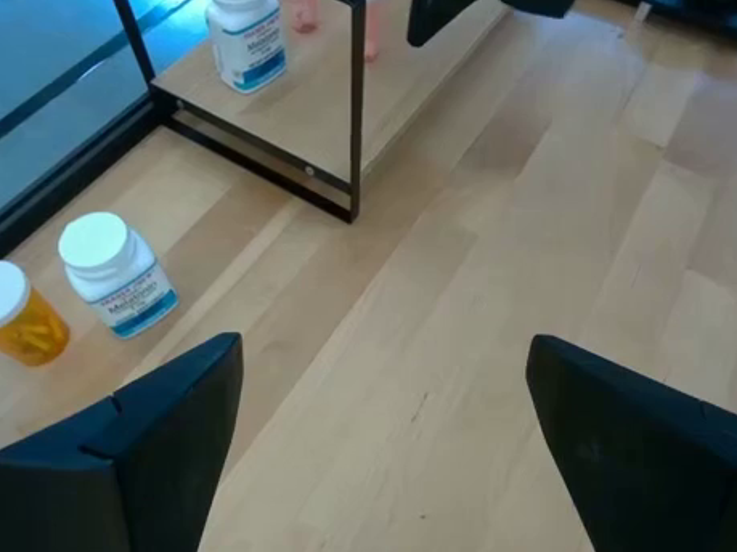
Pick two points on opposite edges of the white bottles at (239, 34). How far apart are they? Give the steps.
Real size ≈ 5.4 cm
Endpoints: (210, 39), (282, 29)
Apparent size = √((282 - 210)² + (39 - 29)²) = 73 px
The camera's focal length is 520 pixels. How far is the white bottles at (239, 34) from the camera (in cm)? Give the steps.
Distance = focal length · real size / apparent size = 520 · 5.4 / 73 = 38.5 cm
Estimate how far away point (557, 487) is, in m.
0.30
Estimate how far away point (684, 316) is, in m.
0.36
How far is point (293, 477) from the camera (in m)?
0.31
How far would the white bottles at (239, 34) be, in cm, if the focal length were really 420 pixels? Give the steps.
Distance = focal length · real size / apparent size = 420 · 5.4 / 73 = 31.1 cm
